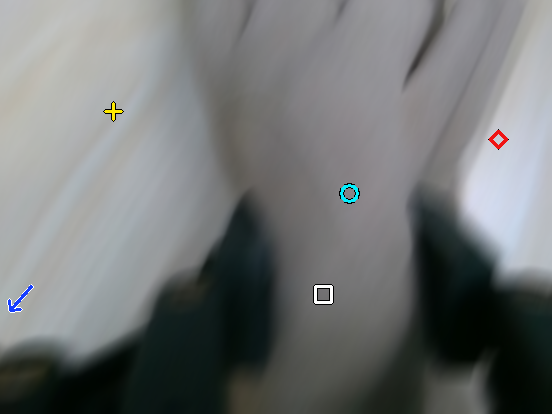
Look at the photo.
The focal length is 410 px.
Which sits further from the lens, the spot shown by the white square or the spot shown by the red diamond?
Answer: The spot shown by the red diamond
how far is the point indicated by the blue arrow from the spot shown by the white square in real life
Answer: 82 mm
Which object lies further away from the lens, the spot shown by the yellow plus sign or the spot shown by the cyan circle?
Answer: The spot shown by the yellow plus sign
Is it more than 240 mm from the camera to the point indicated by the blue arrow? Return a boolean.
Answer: False
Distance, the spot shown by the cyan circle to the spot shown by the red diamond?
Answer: 73 mm
